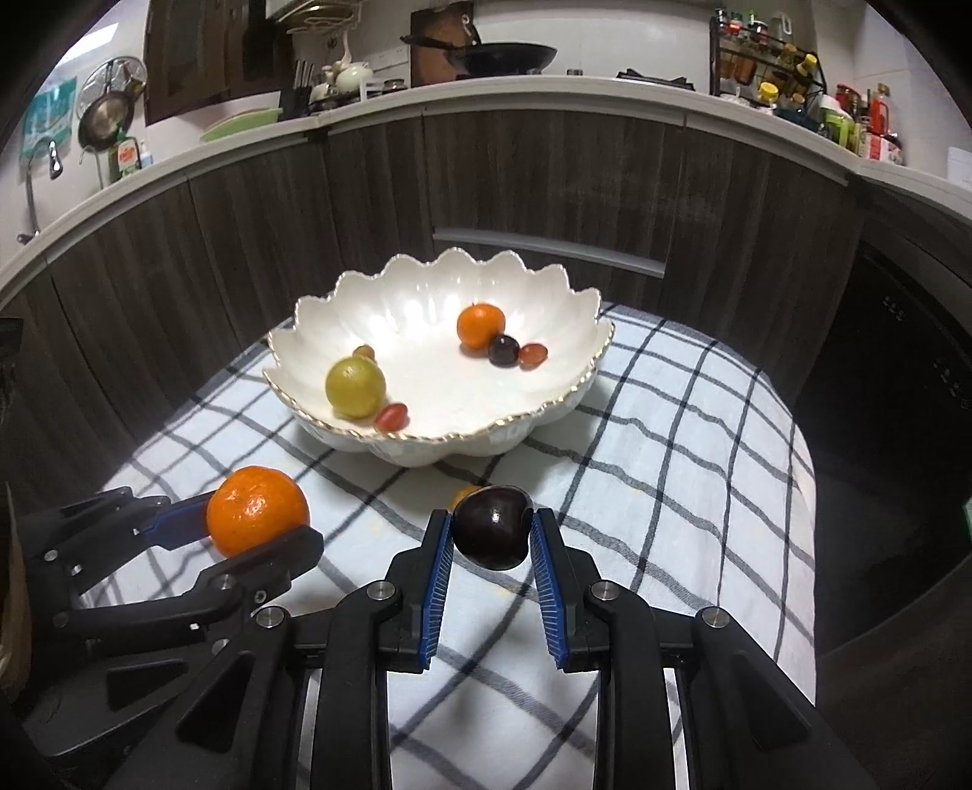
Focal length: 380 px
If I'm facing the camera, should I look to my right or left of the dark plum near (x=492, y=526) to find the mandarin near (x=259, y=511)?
Right.
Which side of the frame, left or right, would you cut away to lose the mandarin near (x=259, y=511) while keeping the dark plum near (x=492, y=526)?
Left.
